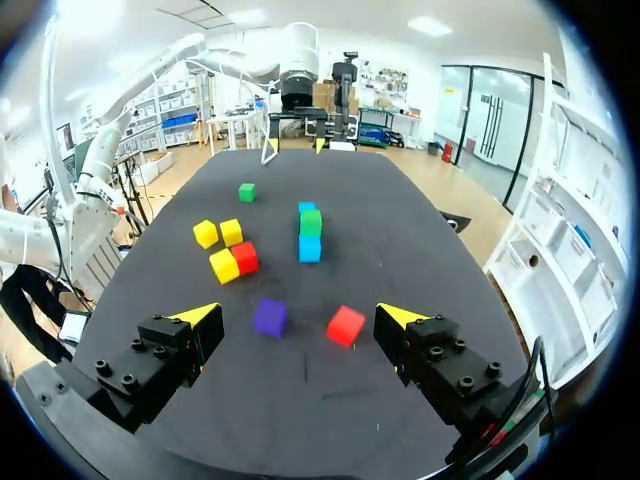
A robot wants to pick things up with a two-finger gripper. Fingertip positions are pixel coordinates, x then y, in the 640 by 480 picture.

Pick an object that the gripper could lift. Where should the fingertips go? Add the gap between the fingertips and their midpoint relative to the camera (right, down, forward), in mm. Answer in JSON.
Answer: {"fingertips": [[292, 237], [327, 237]], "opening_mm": 52, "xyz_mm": [4, 7, 317]}

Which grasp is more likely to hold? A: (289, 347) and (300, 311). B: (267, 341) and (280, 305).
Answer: B

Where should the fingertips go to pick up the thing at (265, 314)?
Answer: [[251, 317], [294, 327]]

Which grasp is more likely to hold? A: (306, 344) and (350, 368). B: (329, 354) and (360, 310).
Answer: B

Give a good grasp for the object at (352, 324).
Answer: [[324, 320], [365, 340]]

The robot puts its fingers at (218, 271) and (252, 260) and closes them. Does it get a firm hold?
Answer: No

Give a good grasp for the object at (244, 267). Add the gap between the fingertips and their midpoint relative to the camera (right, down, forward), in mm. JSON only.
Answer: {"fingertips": [[206, 267], [265, 268]], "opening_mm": 89, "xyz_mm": [-102, 50, 286]}

